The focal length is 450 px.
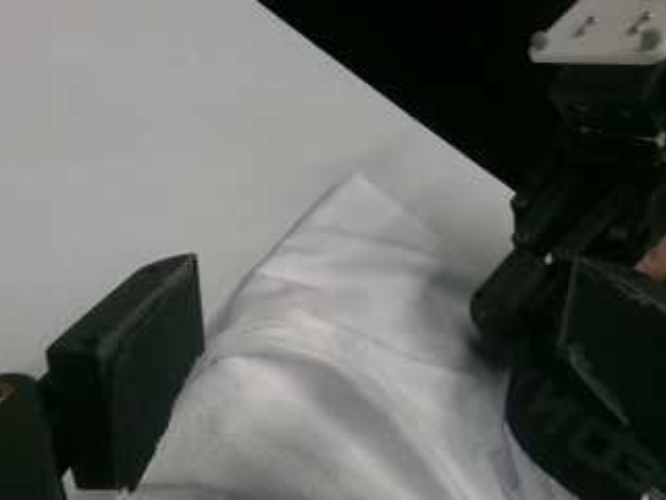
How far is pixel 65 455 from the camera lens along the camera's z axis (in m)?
0.063

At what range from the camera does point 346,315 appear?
208 millimetres

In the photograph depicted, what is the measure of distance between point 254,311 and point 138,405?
0.109m

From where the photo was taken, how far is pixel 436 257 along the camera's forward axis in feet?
0.914

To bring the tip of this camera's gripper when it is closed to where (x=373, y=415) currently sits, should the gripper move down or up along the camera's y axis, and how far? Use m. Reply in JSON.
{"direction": "down", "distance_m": 0.045}

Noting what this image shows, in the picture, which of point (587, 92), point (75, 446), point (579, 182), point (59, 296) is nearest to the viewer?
point (75, 446)

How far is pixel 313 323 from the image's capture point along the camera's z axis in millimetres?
161

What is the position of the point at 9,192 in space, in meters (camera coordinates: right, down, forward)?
(-0.124, -0.022, 0.174)

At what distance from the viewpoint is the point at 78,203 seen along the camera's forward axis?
186 millimetres

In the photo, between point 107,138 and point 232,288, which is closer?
point 232,288

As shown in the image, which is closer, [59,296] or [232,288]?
[59,296]

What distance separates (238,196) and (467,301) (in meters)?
0.142

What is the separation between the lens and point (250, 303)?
0.606ft

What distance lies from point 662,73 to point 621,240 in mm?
63

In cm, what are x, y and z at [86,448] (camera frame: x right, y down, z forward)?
(-3.6, 2.9, 6.5)

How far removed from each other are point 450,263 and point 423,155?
140 millimetres

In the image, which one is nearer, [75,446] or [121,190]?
[75,446]

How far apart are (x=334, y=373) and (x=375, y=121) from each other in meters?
0.292

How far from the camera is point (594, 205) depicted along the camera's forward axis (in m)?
0.202

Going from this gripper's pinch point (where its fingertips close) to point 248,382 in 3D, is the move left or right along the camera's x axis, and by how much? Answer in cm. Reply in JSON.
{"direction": "left", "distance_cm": 3.8}

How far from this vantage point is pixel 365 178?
31.2cm

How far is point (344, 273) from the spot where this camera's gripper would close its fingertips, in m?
0.116

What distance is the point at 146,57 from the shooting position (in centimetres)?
29.7

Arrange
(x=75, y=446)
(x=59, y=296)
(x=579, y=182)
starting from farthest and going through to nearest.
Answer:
(x=579, y=182)
(x=59, y=296)
(x=75, y=446)

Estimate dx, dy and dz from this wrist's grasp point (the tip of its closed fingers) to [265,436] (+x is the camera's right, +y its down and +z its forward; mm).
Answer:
(-32, 48, 19)

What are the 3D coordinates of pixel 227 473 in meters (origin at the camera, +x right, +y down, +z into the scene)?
(-0.029, 0.063, 0.126)

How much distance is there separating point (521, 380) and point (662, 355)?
0.135m
